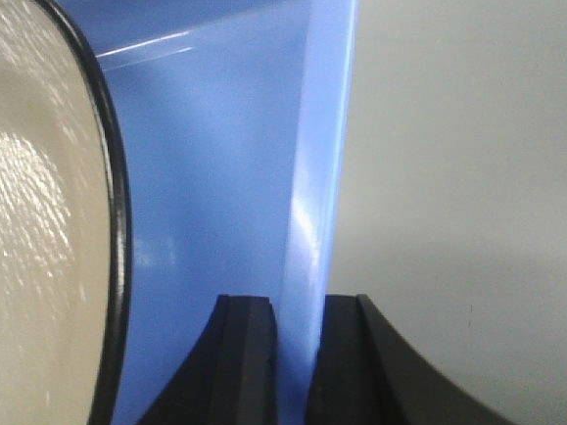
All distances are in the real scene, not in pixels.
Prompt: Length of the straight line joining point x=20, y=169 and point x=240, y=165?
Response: Looks like 7.7 cm.

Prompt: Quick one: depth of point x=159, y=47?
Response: It's about 19.5 cm away.

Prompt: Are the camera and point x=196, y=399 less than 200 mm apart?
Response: yep

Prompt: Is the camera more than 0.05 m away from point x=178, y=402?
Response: yep

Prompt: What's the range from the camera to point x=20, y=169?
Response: Roughly 17.3 cm from the viewpoint.

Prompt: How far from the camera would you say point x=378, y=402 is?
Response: Looks like 8.8 cm.

